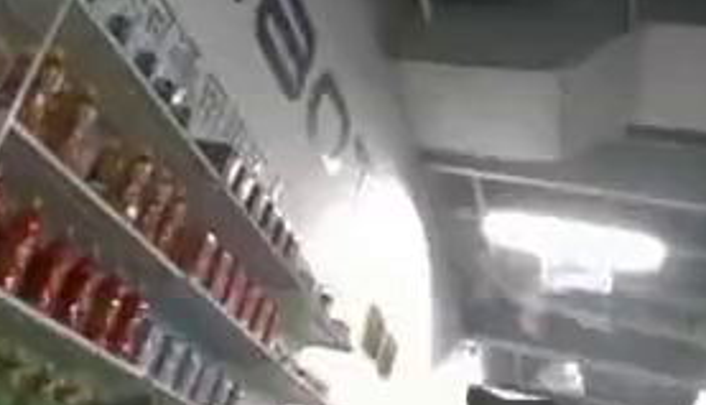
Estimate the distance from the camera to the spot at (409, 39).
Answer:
4.96 metres
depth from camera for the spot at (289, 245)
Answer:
3.24 metres
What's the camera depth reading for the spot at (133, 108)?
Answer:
2.12 metres
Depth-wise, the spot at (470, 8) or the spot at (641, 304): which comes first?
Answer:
The spot at (470, 8)
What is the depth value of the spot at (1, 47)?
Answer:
1.78 metres
